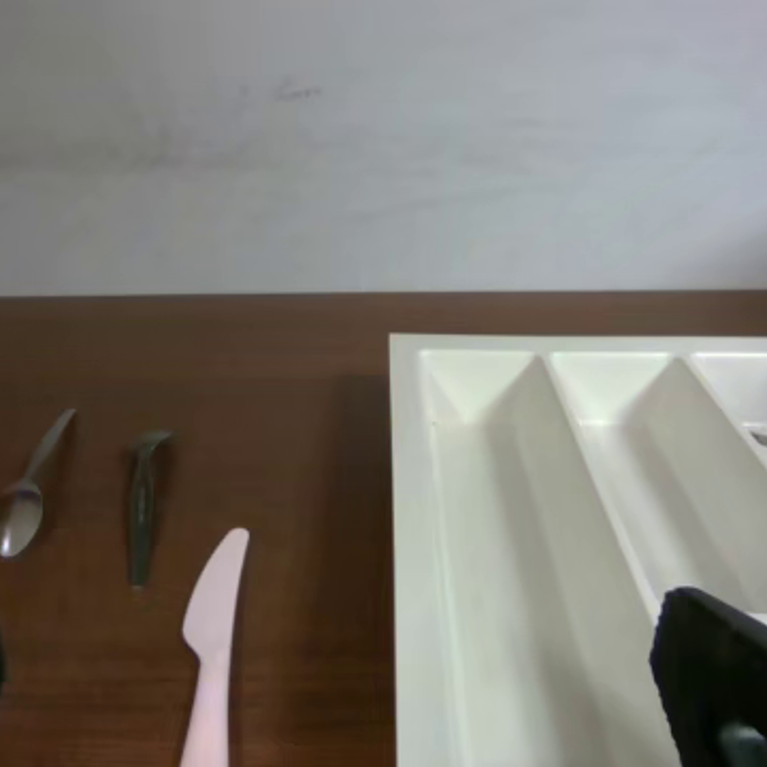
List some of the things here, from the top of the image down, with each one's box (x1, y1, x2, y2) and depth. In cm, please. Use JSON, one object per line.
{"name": "silver utensil", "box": [128, 430, 173, 588], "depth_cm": 36.5}
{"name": "pink plastic knife", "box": [181, 528, 249, 767], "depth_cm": 30.6}

